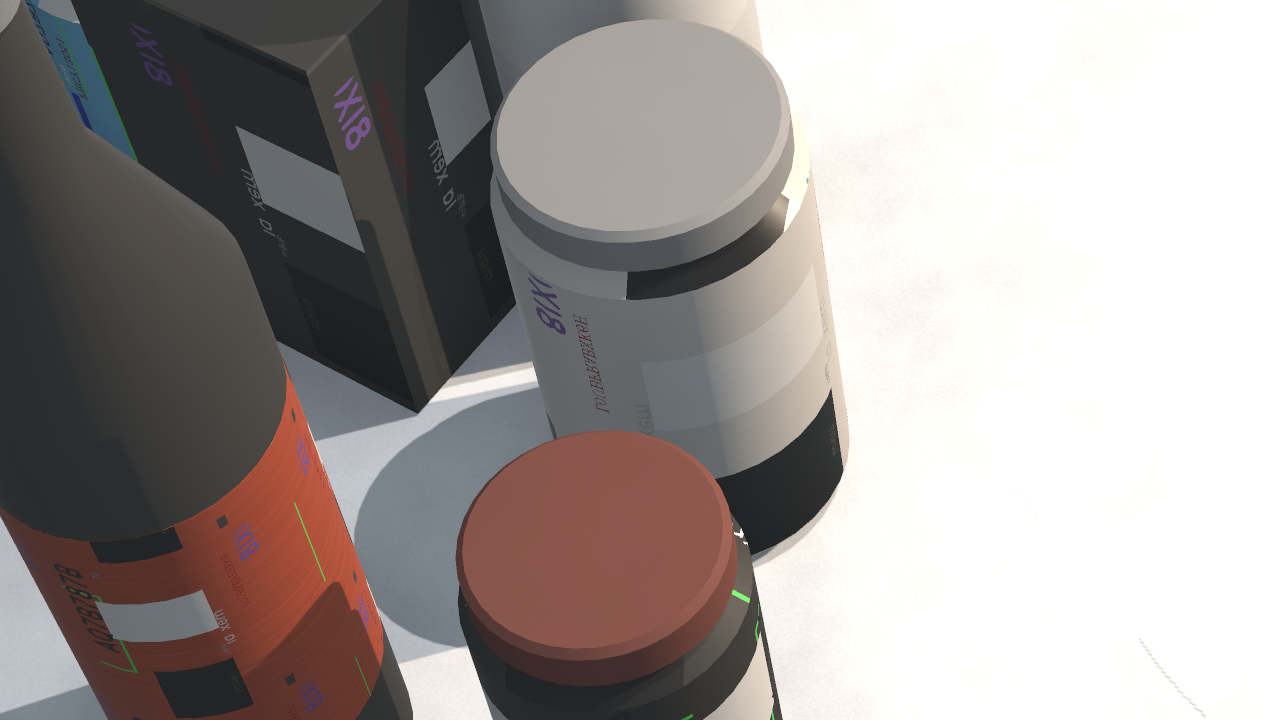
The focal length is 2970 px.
| point-to-point distance the point at column 401, row 250–the jar located at column 612, row 588 | 18.3 cm |
| the jar located at column 612, row 588 z distance from camera | 69.1 cm |
| the point at column 297, row 578 observed depth | 72.2 cm |
